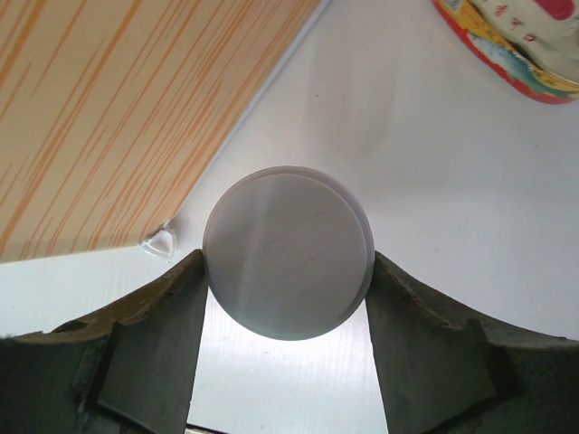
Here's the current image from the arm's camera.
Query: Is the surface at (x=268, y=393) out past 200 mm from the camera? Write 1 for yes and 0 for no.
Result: 1
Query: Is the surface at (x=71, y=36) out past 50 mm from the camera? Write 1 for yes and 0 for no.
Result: 1
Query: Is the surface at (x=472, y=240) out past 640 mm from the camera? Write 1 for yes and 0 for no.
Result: 0
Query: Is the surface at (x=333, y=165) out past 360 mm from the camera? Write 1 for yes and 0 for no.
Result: 0
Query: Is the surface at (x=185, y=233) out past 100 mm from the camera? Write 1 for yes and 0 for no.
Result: 1
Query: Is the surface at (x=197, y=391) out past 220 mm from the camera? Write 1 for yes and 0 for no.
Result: 1
